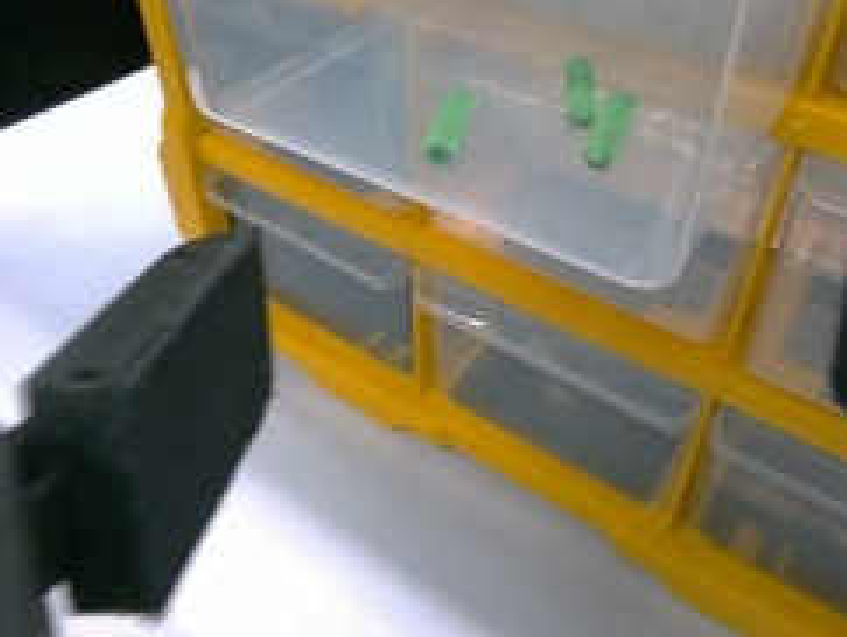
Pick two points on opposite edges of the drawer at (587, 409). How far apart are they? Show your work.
Real size ≈ 10.5 cm
Edges: (439, 342), (678, 451)
Size in pixels = √((678 - 439)² + (451 - 342)²) = 263 px
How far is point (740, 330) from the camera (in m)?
0.227
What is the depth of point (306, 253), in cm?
35.0
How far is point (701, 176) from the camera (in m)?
0.116
